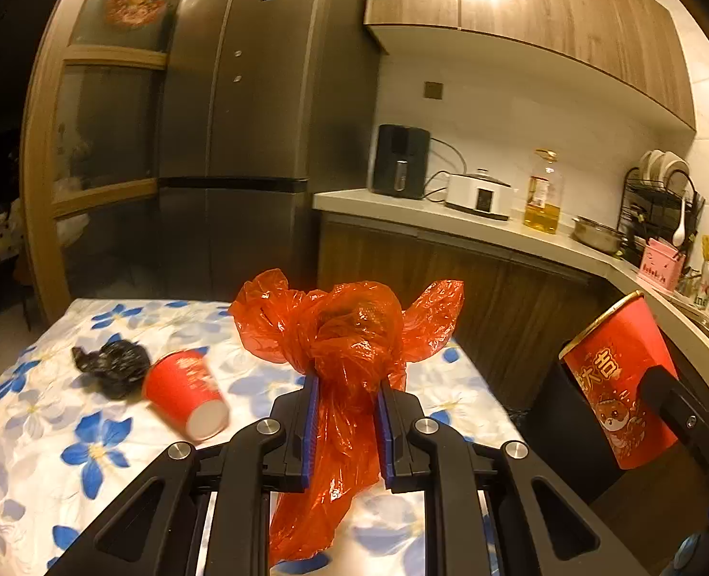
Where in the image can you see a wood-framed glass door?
(103, 177)

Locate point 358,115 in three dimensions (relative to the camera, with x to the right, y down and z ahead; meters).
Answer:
(0.021, -0.722, 1.092)

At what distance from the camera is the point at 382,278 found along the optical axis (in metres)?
0.96

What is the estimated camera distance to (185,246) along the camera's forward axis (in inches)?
40.63

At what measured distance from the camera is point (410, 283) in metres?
0.93

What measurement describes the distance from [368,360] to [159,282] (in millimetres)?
1425

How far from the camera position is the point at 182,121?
0.85 metres

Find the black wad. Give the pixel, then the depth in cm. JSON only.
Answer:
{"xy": [111, 364], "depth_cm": 24.6}

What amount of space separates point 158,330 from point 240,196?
0.61 m

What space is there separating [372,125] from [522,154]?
0.72 metres

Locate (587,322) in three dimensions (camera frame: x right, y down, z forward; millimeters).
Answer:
(775, 104, 753)

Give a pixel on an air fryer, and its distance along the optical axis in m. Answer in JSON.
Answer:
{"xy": [400, 162], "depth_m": 1.061}

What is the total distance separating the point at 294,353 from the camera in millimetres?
123

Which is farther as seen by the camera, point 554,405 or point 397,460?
point 554,405

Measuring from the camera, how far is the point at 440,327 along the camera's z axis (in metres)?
0.16

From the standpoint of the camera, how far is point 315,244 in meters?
1.01

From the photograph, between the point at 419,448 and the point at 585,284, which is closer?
the point at 419,448

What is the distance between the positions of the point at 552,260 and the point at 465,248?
28.4 cm

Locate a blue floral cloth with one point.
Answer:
(61, 440)

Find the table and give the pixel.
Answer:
(37, 440)

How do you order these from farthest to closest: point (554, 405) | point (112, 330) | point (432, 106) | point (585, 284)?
point (432, 106), point (585, 284), point (112, 330), point (554, 405)

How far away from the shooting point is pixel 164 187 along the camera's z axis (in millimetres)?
988
